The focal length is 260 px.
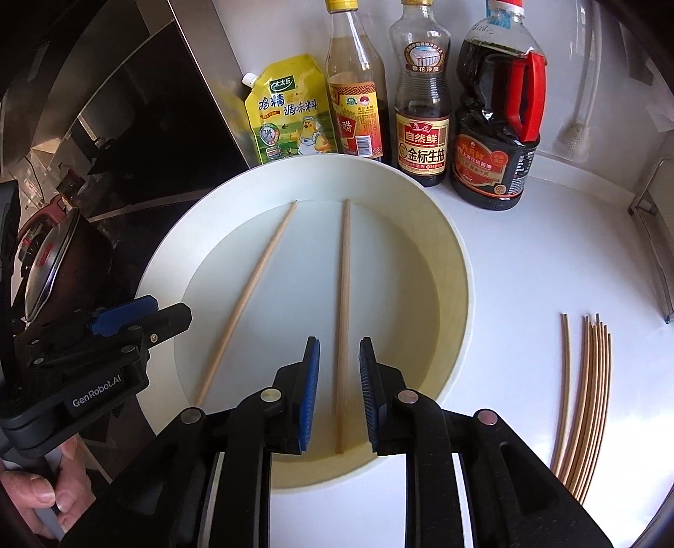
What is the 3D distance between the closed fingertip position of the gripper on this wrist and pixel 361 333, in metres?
0.072

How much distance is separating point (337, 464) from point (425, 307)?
13.3cm

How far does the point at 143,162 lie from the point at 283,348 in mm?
430

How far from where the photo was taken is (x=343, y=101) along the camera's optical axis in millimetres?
223

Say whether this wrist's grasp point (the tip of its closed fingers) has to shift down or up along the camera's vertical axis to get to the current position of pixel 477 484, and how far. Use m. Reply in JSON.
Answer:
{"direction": "down", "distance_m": 0.016}

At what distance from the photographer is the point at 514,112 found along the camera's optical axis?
0.161 meters

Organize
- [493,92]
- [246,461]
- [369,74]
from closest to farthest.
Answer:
[246,461], [493,92], [369,74]

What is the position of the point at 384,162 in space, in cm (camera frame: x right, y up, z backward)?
(5.9, 15.8, -29.8)

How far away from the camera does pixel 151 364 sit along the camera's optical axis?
0.600 feet

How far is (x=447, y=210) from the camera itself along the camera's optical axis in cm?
27.2

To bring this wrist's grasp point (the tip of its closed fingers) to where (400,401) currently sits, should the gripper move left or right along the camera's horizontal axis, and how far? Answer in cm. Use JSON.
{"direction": "right", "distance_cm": 1.9}

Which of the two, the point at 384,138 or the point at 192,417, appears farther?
the point at 384,138

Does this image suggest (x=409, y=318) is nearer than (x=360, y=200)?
Yes

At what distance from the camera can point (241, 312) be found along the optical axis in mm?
227

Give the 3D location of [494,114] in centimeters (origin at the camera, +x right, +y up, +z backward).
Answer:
(15.0, 16.7, -17.4)

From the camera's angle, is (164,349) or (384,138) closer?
(164,349)

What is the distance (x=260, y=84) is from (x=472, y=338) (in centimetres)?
39.6

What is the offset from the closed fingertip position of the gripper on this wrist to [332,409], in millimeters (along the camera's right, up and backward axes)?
(-5, -52, -45)

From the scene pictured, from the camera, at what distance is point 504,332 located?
0.196 metres

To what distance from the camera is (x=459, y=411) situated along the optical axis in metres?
0.175

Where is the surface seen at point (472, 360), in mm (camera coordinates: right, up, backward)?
(114, -62, -192)

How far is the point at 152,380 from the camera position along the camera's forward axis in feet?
0.564

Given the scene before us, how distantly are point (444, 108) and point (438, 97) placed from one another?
14 millimetres

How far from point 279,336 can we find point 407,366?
106 mm

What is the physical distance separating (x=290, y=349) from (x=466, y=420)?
156 mm

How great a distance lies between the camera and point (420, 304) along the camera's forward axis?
0.200m

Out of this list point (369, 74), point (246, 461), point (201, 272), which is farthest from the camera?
point (201, 272)
